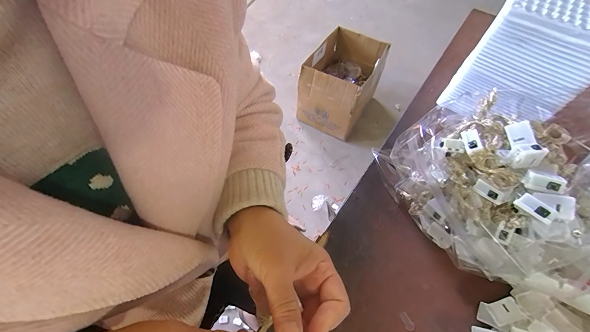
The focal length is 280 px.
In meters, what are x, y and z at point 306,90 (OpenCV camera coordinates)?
(0.050, -0.325, 1.203)

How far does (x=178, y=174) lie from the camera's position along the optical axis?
8.71 inches

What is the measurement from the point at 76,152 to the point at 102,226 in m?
0.057

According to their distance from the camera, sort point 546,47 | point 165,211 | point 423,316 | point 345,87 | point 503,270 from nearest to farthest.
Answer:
point 165,211, point 503,270, point 423,316, point 546,47, point 345,87

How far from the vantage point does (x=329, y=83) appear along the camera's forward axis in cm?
113.5

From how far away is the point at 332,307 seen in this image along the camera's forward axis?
8.31 inches

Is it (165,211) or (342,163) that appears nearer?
(165,211)

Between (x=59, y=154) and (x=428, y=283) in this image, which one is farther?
(x=428, y=283)

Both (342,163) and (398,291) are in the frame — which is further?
(342,163)

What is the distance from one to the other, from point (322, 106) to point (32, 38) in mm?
1113

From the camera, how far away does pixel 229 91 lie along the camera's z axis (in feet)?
0.791

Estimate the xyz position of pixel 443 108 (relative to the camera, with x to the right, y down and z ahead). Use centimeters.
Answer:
(18.2, -7.0, 34.1)

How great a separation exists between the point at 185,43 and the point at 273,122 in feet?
0.510

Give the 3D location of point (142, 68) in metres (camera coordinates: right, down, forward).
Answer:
(-0.098, -0.063, 0.178)

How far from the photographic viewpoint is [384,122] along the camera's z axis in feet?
4.584

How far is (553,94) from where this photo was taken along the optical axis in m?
0.349

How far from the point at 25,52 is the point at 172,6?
9.5 cm

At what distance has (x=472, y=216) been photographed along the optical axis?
0.270 m

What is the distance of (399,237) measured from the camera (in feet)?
1.098

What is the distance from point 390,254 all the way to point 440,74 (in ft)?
1.181

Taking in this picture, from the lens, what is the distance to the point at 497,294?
30.2cm

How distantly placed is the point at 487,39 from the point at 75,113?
1.535 ft

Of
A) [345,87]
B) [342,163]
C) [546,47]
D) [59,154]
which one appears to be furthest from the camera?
[342,163]
